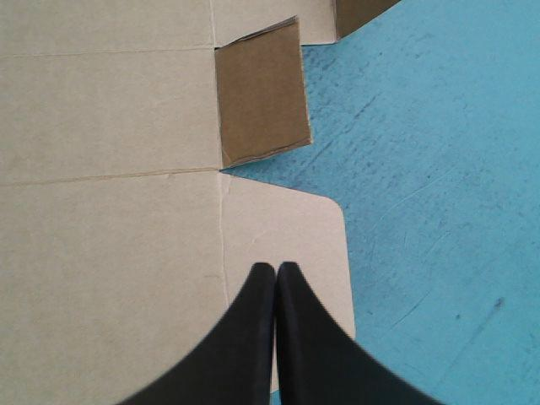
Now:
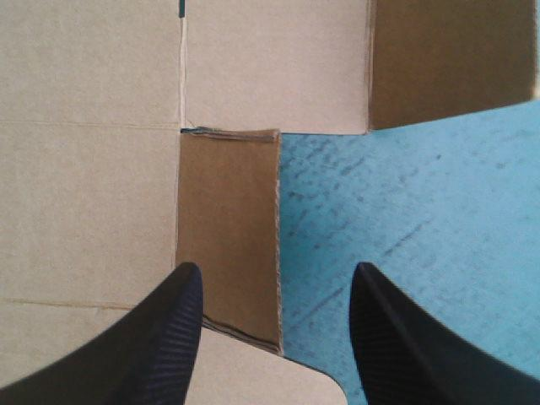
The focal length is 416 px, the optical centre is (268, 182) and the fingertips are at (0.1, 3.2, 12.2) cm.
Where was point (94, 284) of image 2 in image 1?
[164, 158]
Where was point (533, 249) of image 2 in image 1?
[442, 104]
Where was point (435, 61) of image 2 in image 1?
out of view
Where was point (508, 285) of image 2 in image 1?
[430, 127]
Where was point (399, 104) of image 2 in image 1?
[355, 14]
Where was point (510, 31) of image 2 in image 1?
out of view
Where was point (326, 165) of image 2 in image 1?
[312, 65]
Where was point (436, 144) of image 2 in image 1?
[378, 46]
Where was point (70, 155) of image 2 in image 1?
[137, 72]
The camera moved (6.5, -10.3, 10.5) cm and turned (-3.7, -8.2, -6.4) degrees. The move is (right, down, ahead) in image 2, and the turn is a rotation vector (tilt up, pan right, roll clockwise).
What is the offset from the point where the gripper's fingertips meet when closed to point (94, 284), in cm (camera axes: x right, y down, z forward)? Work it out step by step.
In image 1: (164, 158)
Lens distortion: small
With the camera's turn undone = (164, 158) rotated by (3.7, 8.2, 6.4) degrees = (230, 124)
Shift in y = 124 - 284 = -160 px
Pixels from centre = 124 - 182 = -58 px
Depth = (focal length * move down - pixels from centre * move ahead) / shift = (416 * (-10.3) - (-58) * 10.5) / (-160) = (-4284.8 - (-609)) / (-160) = -3675.8 / (-160) = 23.0 cm
Right of the camera = (x - centre x) * depth / focal length = (94 - 268) * 23.0 / 416 = -9.6 cm
Down from the camera = (y - centre y) * depth / focal length = (284 - 182) * 23.0 / 416 = 5.6 cm
Offset = (right, down, depth) - fingertips = (-9.6, 5.6, 23.0) - (0.1, 3.2, 12.2) = (-9.7, 2.4, 10.8) cm
Between the fingers? no
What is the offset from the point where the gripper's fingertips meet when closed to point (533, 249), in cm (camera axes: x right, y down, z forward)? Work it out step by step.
In image 1: (442, 104)
Lens distortion: small
With the camera's turn undone = (442, 104) rotated by (3.7, 8.2, 6.4) degrees = (530, 94)
Shift in y = 94 - 249 = -155 px
Pixels from centre = 94 - 182 = -88 px
Depth = (focal length * move down - pixels from centre * move ahead) / shift = (416 * (-10.3) - (-88) * 10.5) / (-155) = (-4284.8 - (-924)) / (-155) = -3360.8 / (-155) = 21.7 cm
Right of the camera: about 13.6 cm
Down from the camera: about 3.4 cm
Offset = (right, down, depth) - fingertips = (13.6, 3.4, 21.7) - (0.1, 3.2, 12.2) = (13.5, 0.2, 9.5) cm
Between the fingers? no
